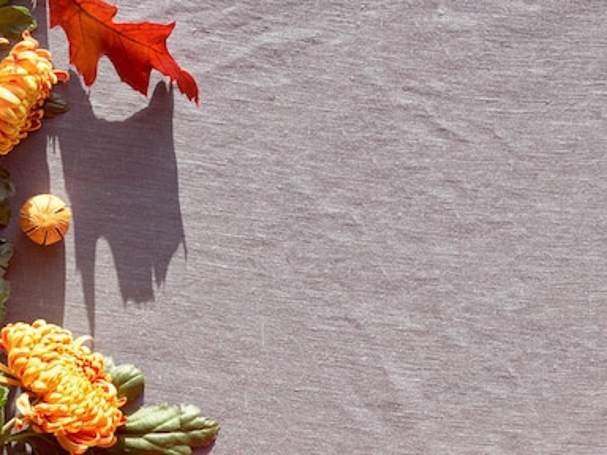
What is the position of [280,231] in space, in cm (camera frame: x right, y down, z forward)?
(-2, 0, 83)

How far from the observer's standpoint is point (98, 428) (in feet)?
2.52

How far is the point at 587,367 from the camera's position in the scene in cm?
81

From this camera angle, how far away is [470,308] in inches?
32.2

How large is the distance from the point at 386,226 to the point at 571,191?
14cm

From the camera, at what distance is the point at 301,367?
0.82 meters

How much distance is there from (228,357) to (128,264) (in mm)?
102

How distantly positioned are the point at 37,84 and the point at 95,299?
0.54 ft

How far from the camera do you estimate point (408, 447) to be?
81 cm

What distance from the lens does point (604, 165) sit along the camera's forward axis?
0.82 meters

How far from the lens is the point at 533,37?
32.5 inches

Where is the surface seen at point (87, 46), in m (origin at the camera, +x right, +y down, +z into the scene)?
(-0.16, -0.13, 0.81)

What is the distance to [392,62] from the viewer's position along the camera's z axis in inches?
32.8

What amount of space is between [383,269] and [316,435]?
5.2 inches

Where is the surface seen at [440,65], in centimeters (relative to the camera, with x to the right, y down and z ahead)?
(10, -12, 83)

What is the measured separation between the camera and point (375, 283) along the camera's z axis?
824mm

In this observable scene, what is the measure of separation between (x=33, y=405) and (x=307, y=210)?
24cm

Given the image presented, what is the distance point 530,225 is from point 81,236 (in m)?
0.33
